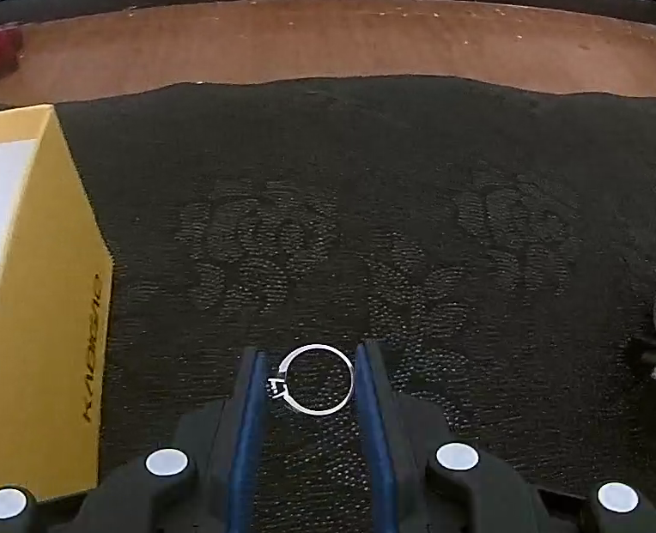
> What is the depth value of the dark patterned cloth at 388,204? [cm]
It's about 31 cm away.
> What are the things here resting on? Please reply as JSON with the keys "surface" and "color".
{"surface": "patterned cloth", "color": "black"}
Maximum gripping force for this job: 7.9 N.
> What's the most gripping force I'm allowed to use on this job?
The maximum gripping force is 7.9 N.
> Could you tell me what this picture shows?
A gripper with blue-lined jaws is positioned around a silver-colored ring on a dark floral-patterned cloth, with a yellow box off to the left.
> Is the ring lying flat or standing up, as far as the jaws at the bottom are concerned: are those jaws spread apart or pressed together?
The jaws are spread apart, with a gap between them.
